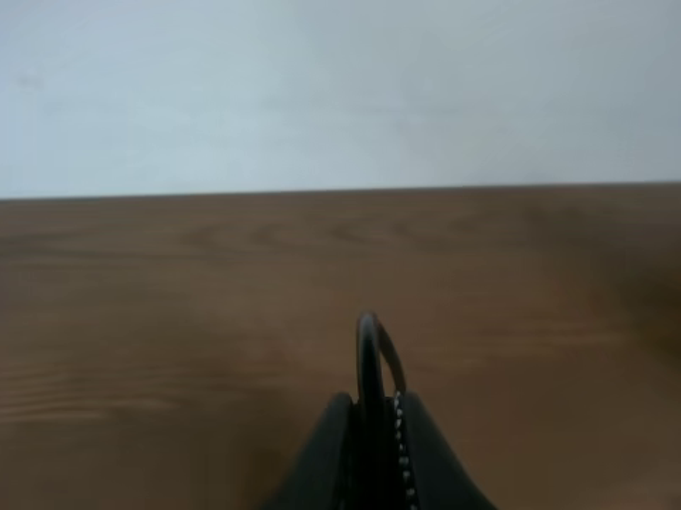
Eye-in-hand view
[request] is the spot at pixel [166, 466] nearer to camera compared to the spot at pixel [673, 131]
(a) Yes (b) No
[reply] a
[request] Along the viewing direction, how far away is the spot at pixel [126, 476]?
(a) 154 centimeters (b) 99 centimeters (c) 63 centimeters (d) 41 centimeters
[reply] d
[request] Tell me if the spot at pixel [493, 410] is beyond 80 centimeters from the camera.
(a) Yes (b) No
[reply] b
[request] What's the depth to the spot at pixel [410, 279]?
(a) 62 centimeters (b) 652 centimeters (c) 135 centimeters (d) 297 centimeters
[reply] a
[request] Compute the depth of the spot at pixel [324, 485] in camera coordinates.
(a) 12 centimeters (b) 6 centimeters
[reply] b
